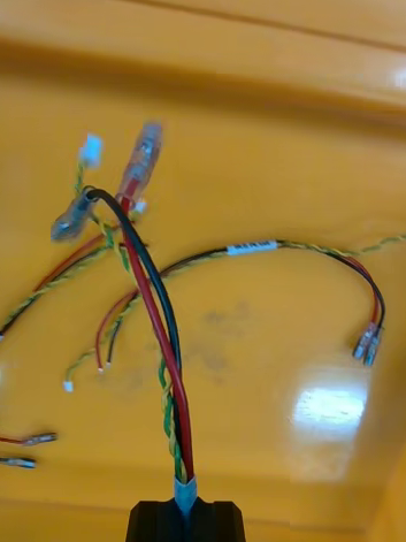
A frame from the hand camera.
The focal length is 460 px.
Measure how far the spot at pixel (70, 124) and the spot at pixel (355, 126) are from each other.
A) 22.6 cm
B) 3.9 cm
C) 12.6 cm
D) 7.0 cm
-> C
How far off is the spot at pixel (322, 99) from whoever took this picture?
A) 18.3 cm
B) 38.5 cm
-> A
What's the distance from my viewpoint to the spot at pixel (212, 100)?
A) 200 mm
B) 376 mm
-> A
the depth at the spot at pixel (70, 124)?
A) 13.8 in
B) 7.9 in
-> B
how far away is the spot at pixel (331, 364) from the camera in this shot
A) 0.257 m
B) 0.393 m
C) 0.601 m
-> A
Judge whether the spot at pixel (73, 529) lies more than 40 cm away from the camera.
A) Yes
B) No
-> B
